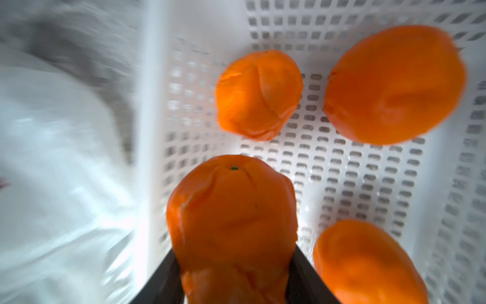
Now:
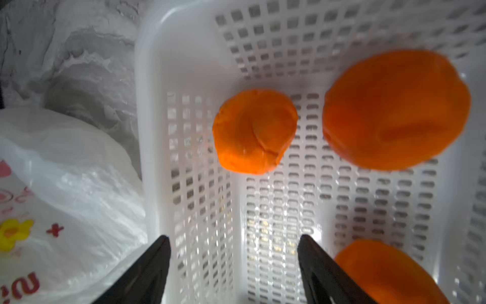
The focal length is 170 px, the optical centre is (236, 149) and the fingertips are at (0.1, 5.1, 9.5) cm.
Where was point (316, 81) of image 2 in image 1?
[321, 61]
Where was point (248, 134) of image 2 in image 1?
[254, 90]
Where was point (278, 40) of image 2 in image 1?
[296, 3]
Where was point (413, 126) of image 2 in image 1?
[416, 92]
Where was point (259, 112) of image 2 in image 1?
[268, 70]
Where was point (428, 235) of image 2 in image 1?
[405, 222]
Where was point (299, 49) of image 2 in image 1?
[314, 16]
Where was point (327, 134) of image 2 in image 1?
[328, 106]
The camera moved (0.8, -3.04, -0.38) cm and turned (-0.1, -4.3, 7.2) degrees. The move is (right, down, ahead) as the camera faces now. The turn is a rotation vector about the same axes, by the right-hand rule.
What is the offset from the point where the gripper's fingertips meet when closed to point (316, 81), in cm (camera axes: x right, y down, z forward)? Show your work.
In image 1: (321, 61)
Lens distortion: small
Corrected for the turn = (321, 61) rotated by (0.1, 4.3, -7.2) degrees = (325, 46)
Disparity in y = 46 - 81 = -35 px
Pixels from centre = 46 - 149 = -103 px
Depth = (focal length × move down - pixels from centre × move ahead) / disparity = (170 × (-3.04) - (-103) × (-0.38)) / (-35) = (-516.8 - 39.14) / (-35) = -555.94 / (-35) = 15.9 cm
Right of the camera ≈ 7.5 cm
Down from the camera ≈ -5.9 cm
Offset = (right, down, depth) - fingertips = (7.5, -5.9, 15.9) - (0.1, 5.1, 9.5) = (7.4, -11.0, 6.4) cm
Would the fingertips close on that exact spot? no
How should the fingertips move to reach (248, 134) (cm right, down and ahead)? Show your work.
In image 1: (254, 90)
Lens distortion: small
Corrected for the turn = (254, 90) rotated by (0.1, 4.3, -7.2) degrees = (259, 87)
Disparity in y = 87 - 134 = -47 px
Pixels from centre = 87 - 149 = -62 px
Depth = (focal length × move down - pixels from centre × move ahead) / disparity = (170 × (-3.04) - (-62) × (-0.38)) / (-47) = (-516.8 - 23.56) / (-47) = -540.36 / (-47) = 11.5 cm
Right of the camera = (x - centre x) × depth / focal length = (248 - 236) × 11.5 / 170 = 0.8 cm
Down from the camera = (y - centre y) × depth / focal length = (134 - 149) × 11.5 / 170 = -1.0 cm
Offset = (right, down, depth) - fingertips = (0.8, -1.0, 11.5) - (0.1, 5.1, 9.5) = (0.7, -6.1, 2.0) cm
Would the fingertips close on that exact spot? no
